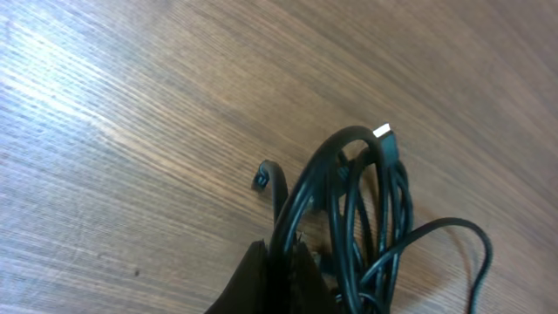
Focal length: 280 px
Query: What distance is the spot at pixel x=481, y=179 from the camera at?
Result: Somewhere near 27.3 centimetres.
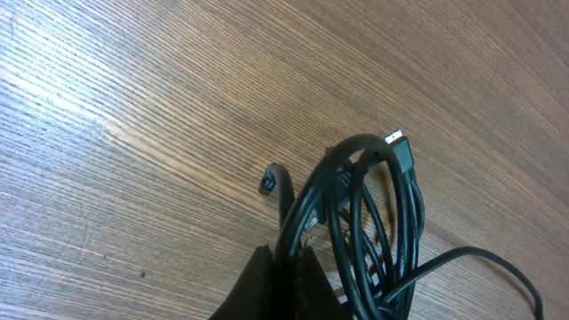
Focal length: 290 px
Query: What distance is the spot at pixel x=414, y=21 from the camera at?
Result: Somewhere near 23.7 centimetres.
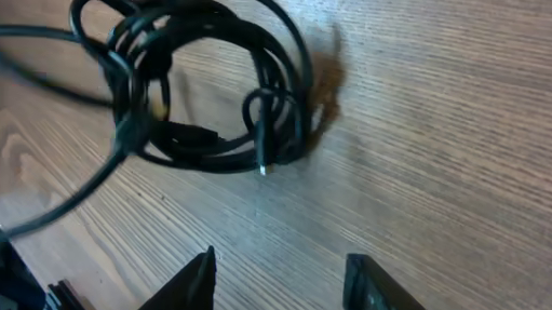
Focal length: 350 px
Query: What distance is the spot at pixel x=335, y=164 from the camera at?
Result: Somewhere near 23.0 centimetres.
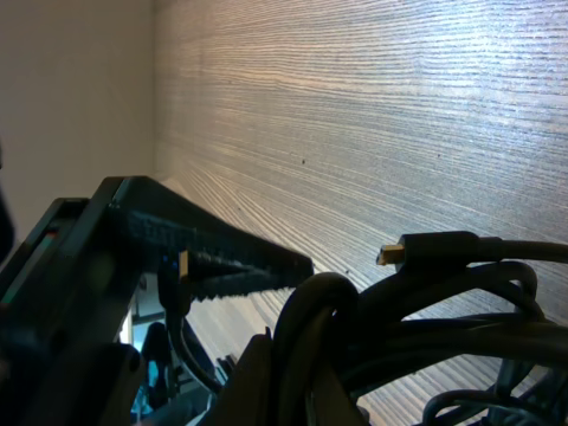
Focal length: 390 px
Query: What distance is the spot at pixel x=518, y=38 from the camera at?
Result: Somewhere near 17.3 centimetres.
